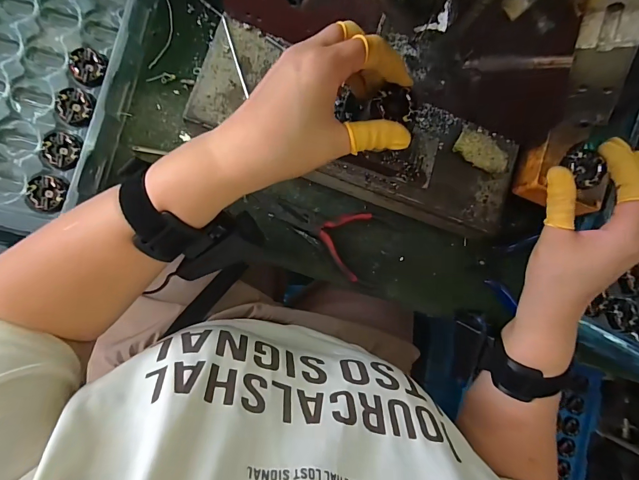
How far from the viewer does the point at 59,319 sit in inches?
9.41

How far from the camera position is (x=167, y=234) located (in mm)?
236

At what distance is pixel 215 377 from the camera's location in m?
0.243

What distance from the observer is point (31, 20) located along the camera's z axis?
331mm

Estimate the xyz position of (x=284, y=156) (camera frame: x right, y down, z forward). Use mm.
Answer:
(-21, -51, 226)

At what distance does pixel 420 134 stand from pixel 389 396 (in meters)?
0.220

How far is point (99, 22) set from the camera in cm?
34.7

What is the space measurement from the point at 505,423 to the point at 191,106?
0.400 meters

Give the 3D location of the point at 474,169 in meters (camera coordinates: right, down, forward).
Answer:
(0.143, -0.065, 0.345)

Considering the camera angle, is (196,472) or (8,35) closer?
(196,472)

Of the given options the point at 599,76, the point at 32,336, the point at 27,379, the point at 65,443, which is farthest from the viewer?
the point at 32,336

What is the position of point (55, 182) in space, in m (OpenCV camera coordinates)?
(-0.228, -0.049, 0.322)

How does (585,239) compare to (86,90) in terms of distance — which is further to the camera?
(86,90)

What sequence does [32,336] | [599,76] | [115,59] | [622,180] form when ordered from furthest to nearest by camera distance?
[115,59] > [622,180] > [32,336] > [599,76]

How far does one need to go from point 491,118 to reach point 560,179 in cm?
9.5

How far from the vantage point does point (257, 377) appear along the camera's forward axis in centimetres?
25.8

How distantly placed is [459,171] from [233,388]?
0.266 m

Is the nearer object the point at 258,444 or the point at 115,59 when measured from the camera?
the point at 258,444

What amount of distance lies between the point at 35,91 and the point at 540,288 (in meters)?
0.468

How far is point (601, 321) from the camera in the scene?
1.234 ft

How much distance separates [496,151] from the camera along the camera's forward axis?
0.343 m

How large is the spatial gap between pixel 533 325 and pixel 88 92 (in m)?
0.439

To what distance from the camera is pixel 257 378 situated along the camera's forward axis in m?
0.257
